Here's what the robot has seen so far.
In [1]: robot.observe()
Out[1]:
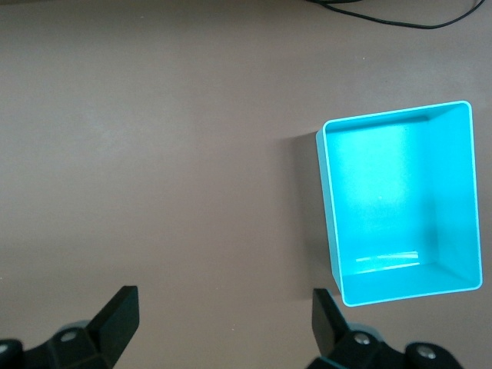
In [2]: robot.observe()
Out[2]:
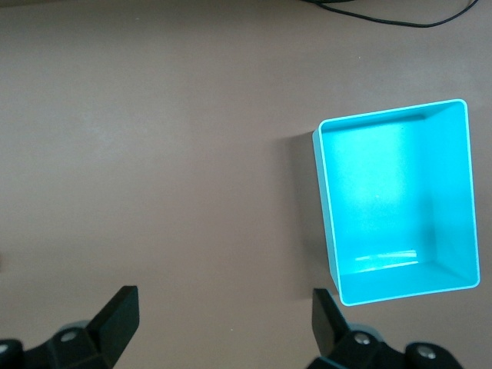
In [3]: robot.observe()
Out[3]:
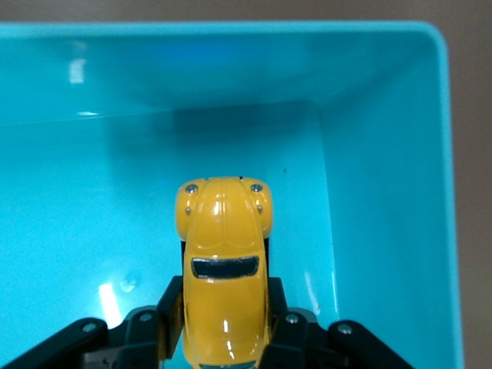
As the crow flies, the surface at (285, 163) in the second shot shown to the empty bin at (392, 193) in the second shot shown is twenty-two centimetres.
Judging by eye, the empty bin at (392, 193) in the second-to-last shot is fifty-nine centimetres from the camera.
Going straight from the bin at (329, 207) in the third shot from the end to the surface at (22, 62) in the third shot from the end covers sixty-five centimetres.
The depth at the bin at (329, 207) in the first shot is fifty-four centimetres.
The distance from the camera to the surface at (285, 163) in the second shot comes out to fifty-nine centimetres.
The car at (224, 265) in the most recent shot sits thirteen centimetres from the camera.
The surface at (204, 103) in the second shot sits fifty-eight centimetres from the camera.
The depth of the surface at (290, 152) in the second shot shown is fifty-nine centimetres.
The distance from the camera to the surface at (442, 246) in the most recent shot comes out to fourteen centimetres.
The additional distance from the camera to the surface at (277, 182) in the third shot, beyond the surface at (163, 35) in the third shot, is eleven centimetres.
